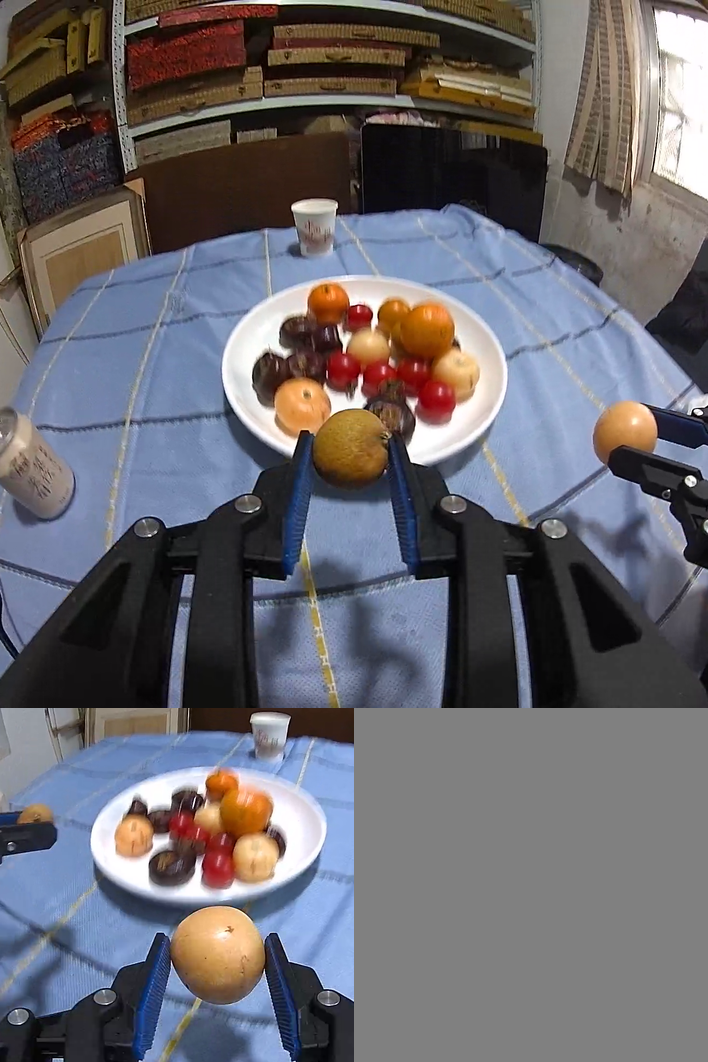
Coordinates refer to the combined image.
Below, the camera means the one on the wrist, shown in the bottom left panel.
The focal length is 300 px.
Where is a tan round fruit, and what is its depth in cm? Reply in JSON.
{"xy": [217, 955], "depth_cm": 10.8}
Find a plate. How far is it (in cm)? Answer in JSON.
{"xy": [306, 812], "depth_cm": 33.1}
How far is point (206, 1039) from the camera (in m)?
0.17
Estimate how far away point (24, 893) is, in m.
0.29
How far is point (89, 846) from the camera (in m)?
0.35
